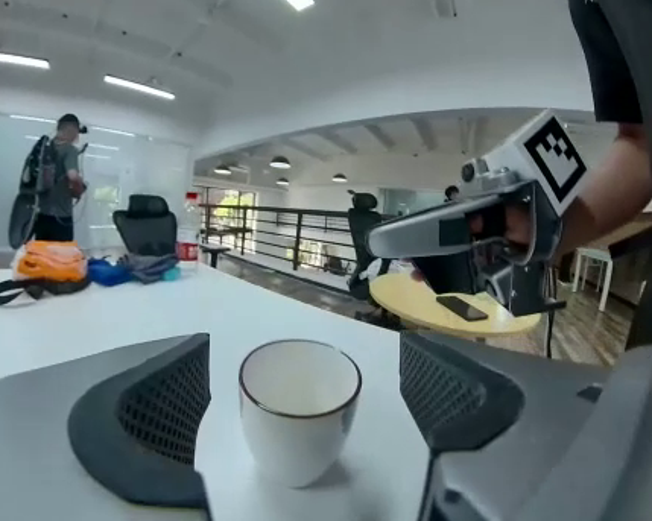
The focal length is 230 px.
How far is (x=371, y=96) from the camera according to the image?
2362mm

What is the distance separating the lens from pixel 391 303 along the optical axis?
715mm

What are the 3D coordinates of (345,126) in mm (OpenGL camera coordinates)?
(284, 1775, -2727)

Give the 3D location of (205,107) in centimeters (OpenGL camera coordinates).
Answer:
(-291.4, 364.7, -433.3)

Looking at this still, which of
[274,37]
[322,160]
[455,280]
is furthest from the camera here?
[322,160]

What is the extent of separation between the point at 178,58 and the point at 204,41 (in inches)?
29.09

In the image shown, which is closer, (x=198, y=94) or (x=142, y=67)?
(x=142, y=67)

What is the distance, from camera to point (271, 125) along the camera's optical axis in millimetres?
3291

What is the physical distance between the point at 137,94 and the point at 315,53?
12.880ft

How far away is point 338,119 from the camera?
8.723 feet

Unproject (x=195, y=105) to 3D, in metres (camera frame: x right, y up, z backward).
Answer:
(-3.173, 3.672, -4.242)

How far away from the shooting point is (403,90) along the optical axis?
215.0 centimetres

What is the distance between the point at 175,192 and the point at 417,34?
18.034 ft

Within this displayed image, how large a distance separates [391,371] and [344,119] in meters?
3.04

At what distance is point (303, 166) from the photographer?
5746 millimetres

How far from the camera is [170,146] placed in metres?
4.14

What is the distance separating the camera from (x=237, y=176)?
528.8 centimetres

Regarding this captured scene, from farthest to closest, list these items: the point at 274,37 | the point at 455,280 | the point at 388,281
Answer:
the point at 274,37, the point at 388,281, the point at 455,280

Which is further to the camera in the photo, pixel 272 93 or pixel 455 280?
pixel 272 93

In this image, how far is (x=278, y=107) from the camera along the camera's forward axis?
3.15m

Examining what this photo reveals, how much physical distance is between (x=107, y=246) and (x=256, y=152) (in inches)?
158.06

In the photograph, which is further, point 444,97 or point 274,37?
point 274,37

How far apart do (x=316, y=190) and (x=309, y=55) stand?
11.092 feet
